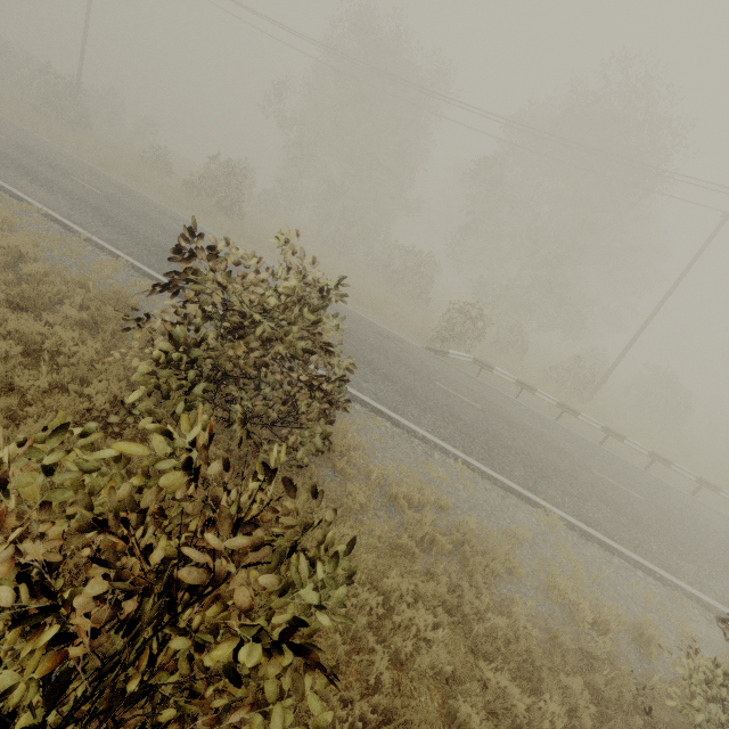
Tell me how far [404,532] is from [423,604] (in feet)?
4.08

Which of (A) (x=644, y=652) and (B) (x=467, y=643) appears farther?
(A) (x=644, y=652)

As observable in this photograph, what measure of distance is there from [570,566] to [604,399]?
67.0 ft

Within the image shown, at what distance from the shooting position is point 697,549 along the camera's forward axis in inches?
408

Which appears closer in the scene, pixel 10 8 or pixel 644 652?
pixel 644 652

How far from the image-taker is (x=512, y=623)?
18.8ft

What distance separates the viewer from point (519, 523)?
8.22 meters

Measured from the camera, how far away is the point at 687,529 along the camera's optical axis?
11258 mm

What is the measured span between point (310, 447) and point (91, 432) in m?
5.08

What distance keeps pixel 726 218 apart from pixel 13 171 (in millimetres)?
30769

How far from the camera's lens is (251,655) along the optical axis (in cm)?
125

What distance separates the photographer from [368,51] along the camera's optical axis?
2397 centimetres

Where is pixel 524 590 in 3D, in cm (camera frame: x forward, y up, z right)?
(651, -404, 286)

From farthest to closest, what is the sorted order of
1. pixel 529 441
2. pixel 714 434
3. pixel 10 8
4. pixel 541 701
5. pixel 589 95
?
pixel 10 8 → pixel 714 434 → pixel 589 95 → pixel 529 441 → pixel 541 701

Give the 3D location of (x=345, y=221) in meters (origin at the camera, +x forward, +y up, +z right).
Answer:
(28.89, 11.33, -1.49)

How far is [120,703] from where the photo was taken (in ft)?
5.65

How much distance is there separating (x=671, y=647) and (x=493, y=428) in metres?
5.98

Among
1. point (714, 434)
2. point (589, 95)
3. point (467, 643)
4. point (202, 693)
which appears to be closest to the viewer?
point (202, 693)

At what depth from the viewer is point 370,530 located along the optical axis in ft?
20.7

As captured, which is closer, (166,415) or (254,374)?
(254,374)

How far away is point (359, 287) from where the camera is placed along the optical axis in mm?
21422

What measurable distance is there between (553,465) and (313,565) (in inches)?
430

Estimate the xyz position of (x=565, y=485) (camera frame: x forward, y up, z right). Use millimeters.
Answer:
(10320, -3435, 5692)
